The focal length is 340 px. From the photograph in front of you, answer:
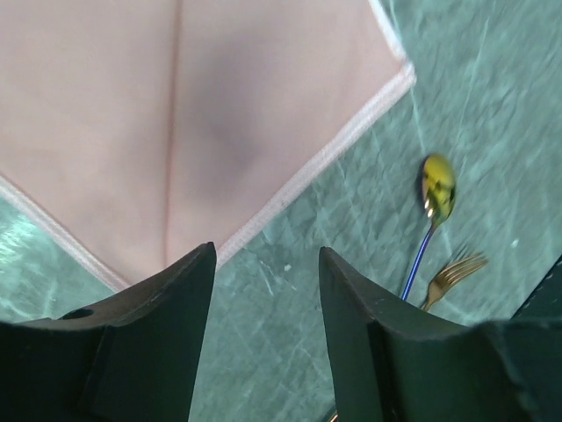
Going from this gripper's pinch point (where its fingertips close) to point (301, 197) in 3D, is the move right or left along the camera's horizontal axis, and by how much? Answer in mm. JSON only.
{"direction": "right", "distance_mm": 21}

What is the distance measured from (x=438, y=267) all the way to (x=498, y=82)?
0.540ft

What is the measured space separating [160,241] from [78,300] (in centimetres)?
5.9

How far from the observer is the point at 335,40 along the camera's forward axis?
0.732 feet

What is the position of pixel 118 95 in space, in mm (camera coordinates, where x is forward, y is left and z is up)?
(187, 88, 65)

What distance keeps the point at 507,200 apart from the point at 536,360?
0.347m

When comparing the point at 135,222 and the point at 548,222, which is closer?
the point at 135,222

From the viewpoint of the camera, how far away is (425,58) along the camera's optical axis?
0.827ft

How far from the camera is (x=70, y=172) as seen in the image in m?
0.188

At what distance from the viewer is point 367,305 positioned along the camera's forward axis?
84 millimetres

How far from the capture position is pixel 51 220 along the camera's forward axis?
0.190 metres

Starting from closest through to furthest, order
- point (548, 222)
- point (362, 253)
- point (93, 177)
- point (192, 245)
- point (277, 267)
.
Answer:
point (93, 177)
point (192, 245)
point (277, 267)
point (362, 253)
point (548, 222)

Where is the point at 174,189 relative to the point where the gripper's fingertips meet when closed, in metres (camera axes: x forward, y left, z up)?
(0.060, 0.058, 0.032)

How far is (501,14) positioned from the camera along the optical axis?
0.879ft

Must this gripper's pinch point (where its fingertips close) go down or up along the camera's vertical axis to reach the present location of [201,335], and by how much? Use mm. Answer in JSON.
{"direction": "down", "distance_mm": 28}

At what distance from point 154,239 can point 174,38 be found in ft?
0.386

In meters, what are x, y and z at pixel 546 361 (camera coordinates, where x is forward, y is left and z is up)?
(0.031, -0.024, -0.013)

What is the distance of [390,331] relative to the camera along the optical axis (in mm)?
61

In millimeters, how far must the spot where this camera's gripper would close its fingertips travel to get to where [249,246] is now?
90

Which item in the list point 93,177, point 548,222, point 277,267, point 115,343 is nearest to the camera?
point 115,343

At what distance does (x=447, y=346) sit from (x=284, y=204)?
19.8 cm

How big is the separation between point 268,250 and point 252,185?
0.048 m

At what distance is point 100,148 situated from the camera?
190mm

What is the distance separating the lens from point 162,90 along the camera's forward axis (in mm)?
194

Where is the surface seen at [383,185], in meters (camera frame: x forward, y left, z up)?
(0.265, -0.080, 0.021)

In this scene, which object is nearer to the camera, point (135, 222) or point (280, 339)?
point (135, 222)

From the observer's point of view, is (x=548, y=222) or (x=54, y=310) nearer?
(x=54, y=310)
